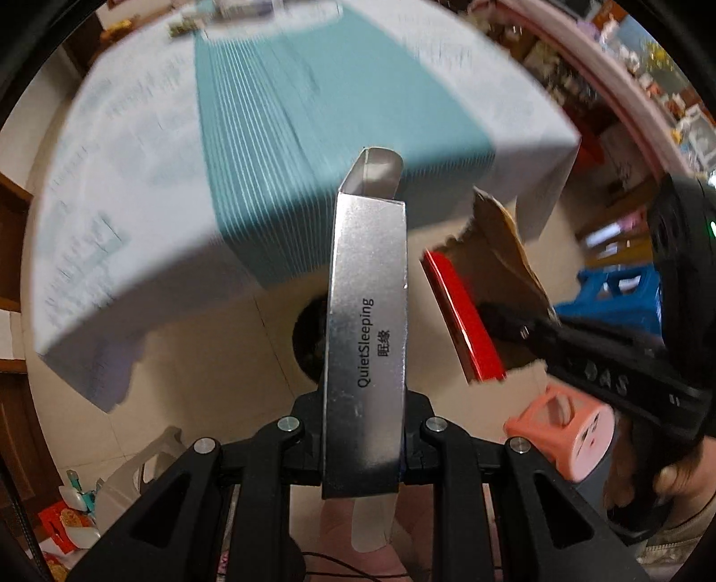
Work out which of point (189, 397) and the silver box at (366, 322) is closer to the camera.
silver box at (366, 322)

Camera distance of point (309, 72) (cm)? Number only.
18.5

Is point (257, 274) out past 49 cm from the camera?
no

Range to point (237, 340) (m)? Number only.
0.774

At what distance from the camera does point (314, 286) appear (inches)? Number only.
32.3

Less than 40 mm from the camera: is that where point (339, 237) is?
no

